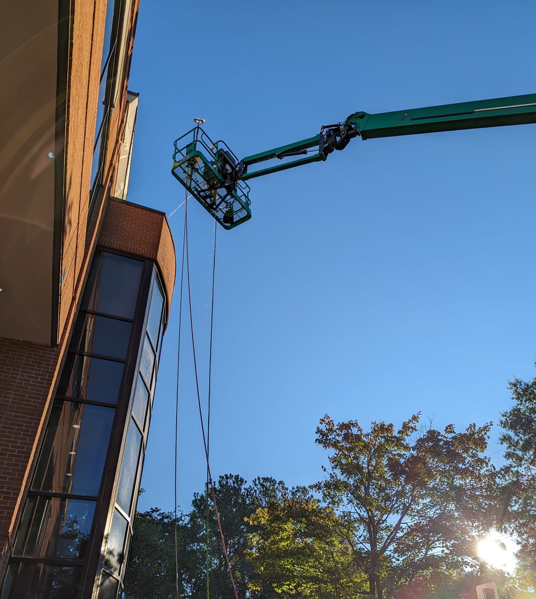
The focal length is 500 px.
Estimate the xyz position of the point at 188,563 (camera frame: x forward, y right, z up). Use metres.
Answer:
(40.22, -6.40, -21.14)

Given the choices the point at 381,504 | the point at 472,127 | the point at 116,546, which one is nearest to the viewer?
the point at 116,546

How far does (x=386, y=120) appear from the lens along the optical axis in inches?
490

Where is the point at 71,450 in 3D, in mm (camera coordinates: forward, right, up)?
(8836, -3464, -2653)

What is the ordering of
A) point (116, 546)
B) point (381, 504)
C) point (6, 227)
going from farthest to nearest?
1. point (381, 504)
2. point (116, 546)
3. point (6, 227)

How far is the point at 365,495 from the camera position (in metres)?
22.2

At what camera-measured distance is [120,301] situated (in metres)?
10.8

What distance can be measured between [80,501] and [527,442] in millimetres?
31774

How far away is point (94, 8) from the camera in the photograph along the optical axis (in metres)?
5.09

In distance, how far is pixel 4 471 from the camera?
25.0ft

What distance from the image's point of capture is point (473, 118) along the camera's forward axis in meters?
11.0

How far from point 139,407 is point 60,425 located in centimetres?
188

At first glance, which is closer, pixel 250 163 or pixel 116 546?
pixel 116 546

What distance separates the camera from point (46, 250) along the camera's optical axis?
6355 millimetres

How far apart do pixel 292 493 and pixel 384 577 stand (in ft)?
103

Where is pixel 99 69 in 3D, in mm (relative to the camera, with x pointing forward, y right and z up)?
(6656, -2236, 3060)

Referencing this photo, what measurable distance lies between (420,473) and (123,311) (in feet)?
55.7

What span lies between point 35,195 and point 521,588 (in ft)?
178

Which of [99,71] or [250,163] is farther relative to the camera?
[250,163]

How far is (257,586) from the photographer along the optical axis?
24.7 m

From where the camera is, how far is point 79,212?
7.02m

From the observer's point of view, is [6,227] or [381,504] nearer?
[6,227]

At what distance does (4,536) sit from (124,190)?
538 inches
